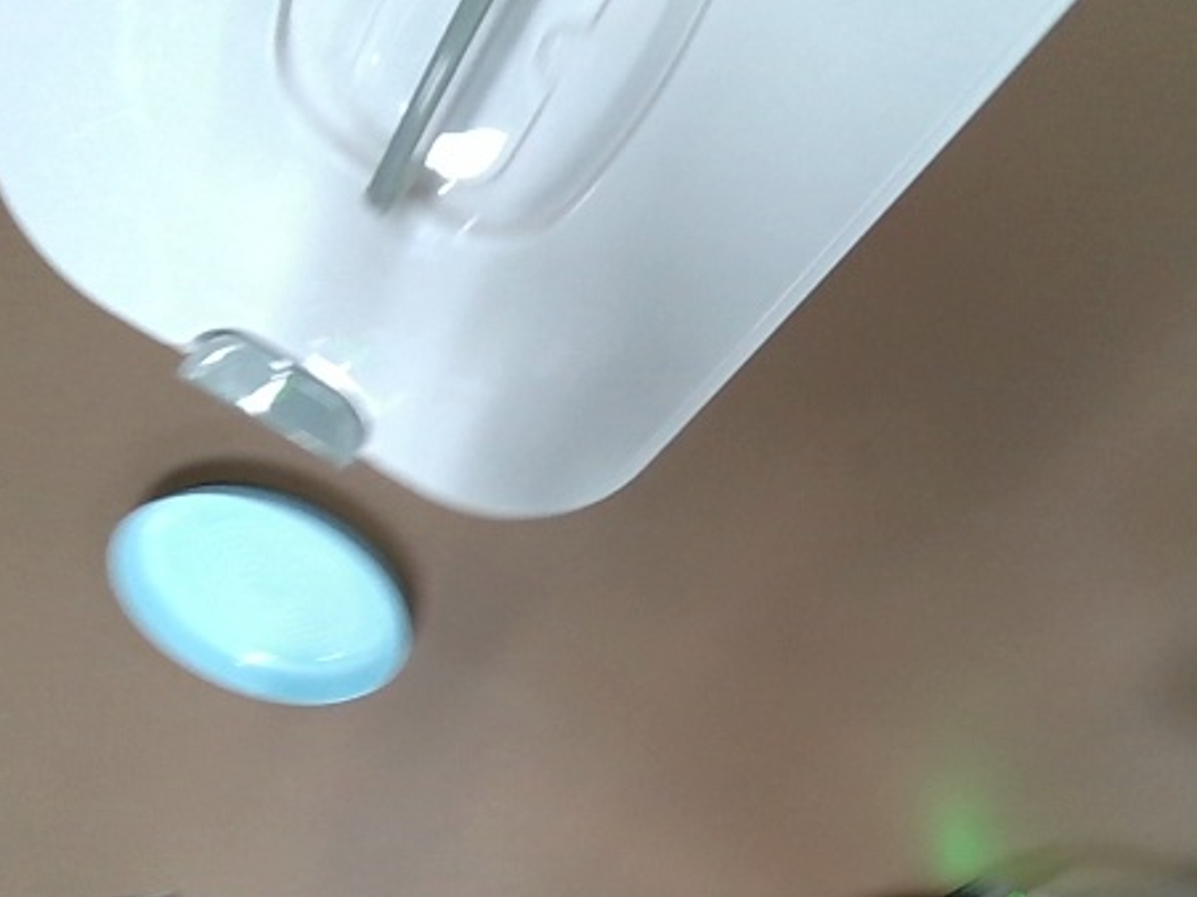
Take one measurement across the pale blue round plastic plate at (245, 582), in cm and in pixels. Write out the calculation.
True size ≈ 19.8 cm
Opposite edges: (119, 523), (402, 664)
Size in the image = sqrt((402 - 119)^2 + (664 - 523)^2) = 316 px
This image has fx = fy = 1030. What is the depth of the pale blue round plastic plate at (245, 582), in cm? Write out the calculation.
Distance from the camera = focal length * true size / size in the image = 1030 * 19.8 / 316 = 64.5 cm
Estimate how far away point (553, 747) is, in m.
0.752
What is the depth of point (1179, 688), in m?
0.625
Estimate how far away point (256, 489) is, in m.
0.613
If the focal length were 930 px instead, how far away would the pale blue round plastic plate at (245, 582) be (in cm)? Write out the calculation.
Distance from the camera = focal length * true size / size in the image = 930 * 19.8 / 316 = 58.3 cm
